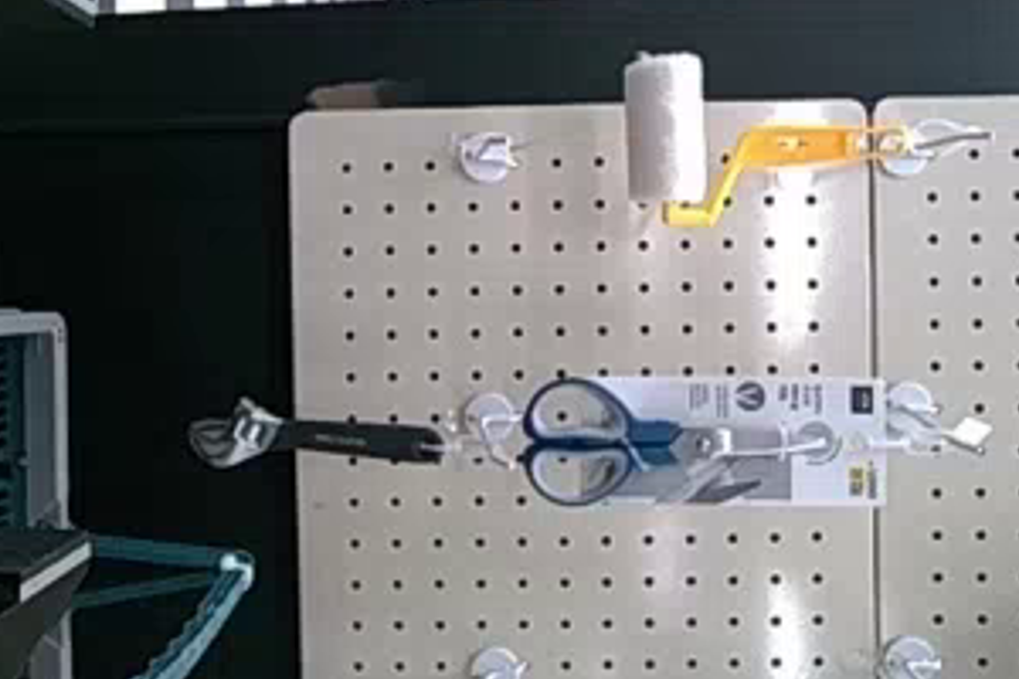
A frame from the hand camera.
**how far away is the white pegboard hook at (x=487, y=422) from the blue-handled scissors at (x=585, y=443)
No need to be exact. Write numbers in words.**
Ten centimetres

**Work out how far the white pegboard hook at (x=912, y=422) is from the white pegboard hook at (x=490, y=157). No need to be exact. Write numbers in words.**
Thirty-four centimetres

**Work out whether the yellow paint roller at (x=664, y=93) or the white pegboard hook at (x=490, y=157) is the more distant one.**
The white pegboard hook

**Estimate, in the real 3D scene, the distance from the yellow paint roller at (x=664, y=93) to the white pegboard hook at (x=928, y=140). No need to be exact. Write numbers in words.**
Twenty-three centimetres

